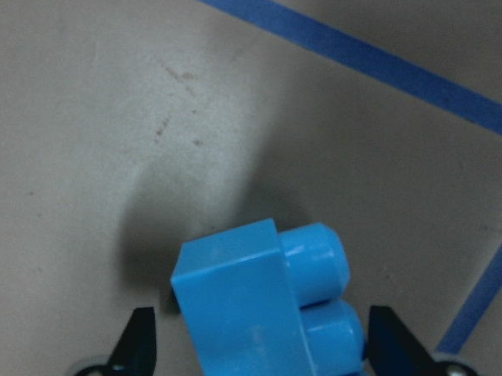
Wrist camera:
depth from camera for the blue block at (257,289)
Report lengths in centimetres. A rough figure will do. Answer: 13 cm, roughly.
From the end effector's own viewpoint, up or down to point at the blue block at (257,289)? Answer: Camera frame says up.
